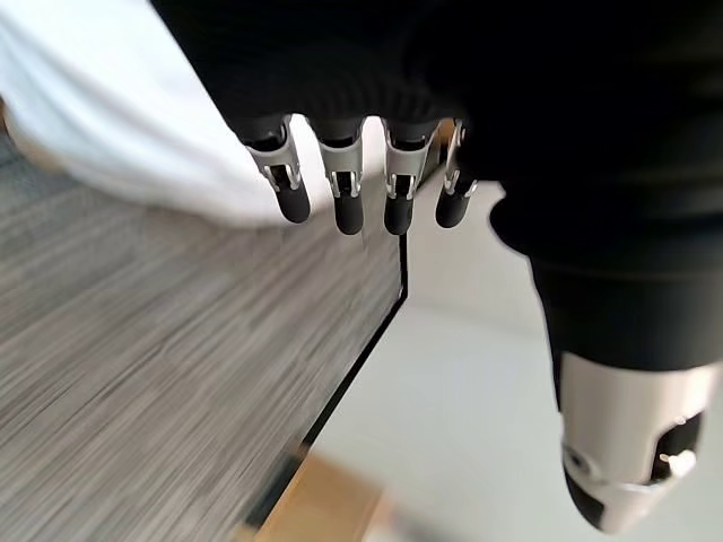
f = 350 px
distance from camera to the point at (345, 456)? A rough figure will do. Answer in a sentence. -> The point at (345, 456) lies at roughly 137 cm from the camera.
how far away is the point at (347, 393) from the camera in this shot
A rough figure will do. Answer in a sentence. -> The estimated depth of the point at (347, 393) from the camera is 155 cm.
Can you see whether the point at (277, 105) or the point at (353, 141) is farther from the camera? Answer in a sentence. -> Depth comparison of the point at (277, 105) and the point at (353, 141): the farther is the point at (353, 141).
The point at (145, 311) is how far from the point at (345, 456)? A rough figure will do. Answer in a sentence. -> The direct distance between the point at (345, 456) and the point at (145, 311) works out to 96 cm.
